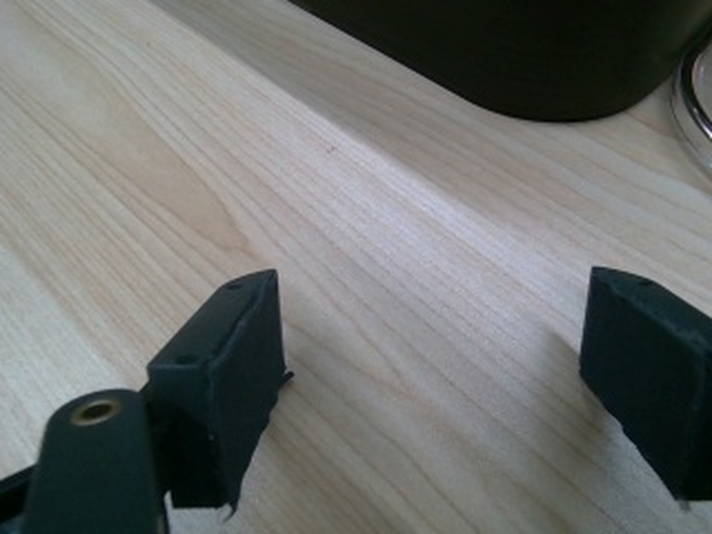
Q: If you measured straight from the point at [693, 63] to the point at [110, 212] with a ruler, what would you get?
A: 175 millimeters
Q: Depth estimate for the point at [661, 248], please.
A: 116 millimeters
Q: Tell me which of the point at [693, 63] and the point at [23, 432] is more distant from the lens.
A: The point at [693, 63]
Q: Now find how far the point at [357, 141] is from the point at [661, 248].
A: 86 millimeters
Q: Please report the distance between the lens and the point at [110, 212].
A: 133 millimeters
Q: Find the depth of the point at [357, 141].
A: 140 millimeters
Q: What's the distance from my viewpoint to the point at [194, 85]?
A: 157 millimeters
Q: I need the actual distance from the point at [23, 432] to the point at [615, 221], not the on-screen one.
A: 145 millimeters
